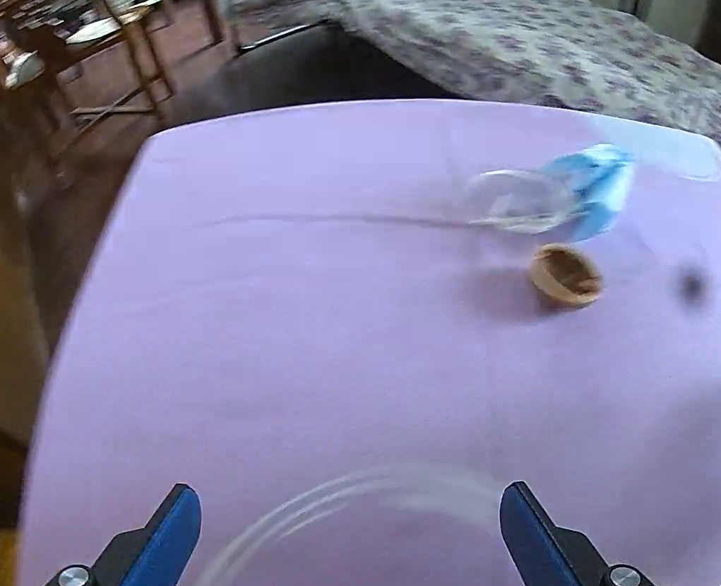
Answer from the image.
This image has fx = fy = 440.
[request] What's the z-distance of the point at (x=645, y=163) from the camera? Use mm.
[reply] It's about 257 mm away.
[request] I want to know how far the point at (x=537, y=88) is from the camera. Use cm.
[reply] Around 70.2 cm.
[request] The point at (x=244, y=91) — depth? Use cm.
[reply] The point at (x=244, y=91) sits about 137.1 cm away.
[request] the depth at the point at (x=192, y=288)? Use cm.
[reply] The camera is 21.2 cm from the point at (x=192, y=288).
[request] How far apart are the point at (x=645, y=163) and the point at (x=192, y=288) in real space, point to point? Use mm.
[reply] It comes to 308 mm.
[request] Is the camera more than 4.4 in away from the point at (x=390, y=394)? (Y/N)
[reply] Y.
